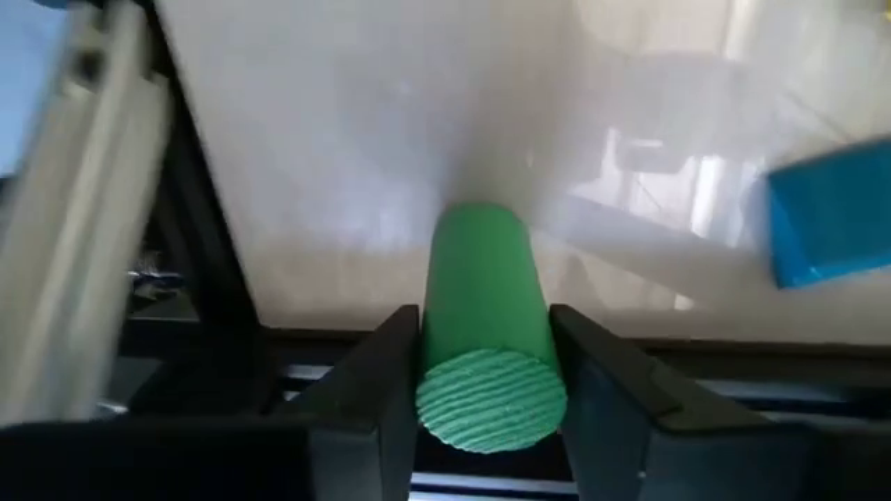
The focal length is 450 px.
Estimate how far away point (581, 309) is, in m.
0.15
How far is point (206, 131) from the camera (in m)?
0.13
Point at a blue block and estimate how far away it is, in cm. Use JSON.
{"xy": [830, 192], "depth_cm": 11.5}
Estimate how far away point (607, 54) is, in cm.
11.1
